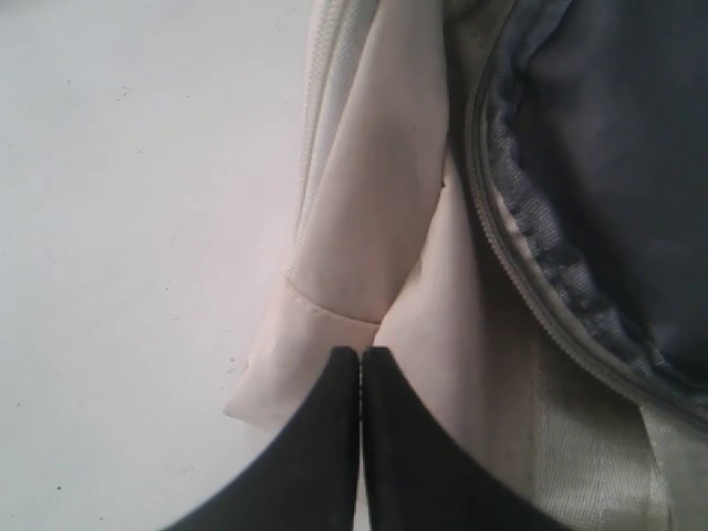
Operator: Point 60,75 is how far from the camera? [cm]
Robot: 47.6 centimetres.
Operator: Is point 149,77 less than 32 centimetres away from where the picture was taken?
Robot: no
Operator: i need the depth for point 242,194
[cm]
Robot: That's 35.4 centimetres.
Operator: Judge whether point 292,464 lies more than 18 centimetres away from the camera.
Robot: no
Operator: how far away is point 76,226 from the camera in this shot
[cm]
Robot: Around 33.6 centimetres.
